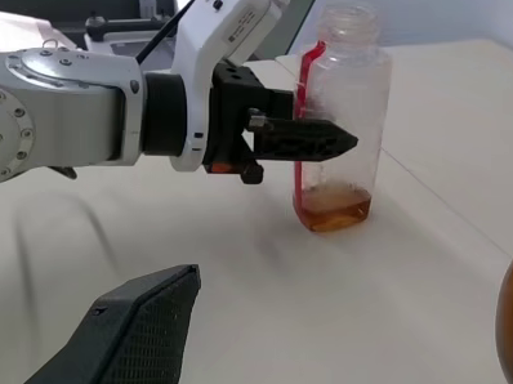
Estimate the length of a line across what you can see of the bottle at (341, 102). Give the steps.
True span ≈ 15.9 cm
Opposite edges: (325, 231), (354, 3)
Apparent span = √((354 - 325)² + (231 - 3)²) = 230 px
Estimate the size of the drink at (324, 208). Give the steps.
True span ≈ 5.7 cm
Opposite edges: (297, 208), (369, 208)
Apparent span = 369 - 297 = 72 px
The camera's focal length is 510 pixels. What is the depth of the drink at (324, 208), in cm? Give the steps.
Distance = focal length · true span / apparent span = 510 · 5.7 / 72 = 40.4 cm
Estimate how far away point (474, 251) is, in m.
0.379
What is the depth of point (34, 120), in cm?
24.9
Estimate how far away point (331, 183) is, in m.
0.363
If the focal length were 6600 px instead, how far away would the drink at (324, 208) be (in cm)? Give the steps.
Distance = focal length · true span / apparent span = 6600 · 5.7 / 72 = 522.5 cm
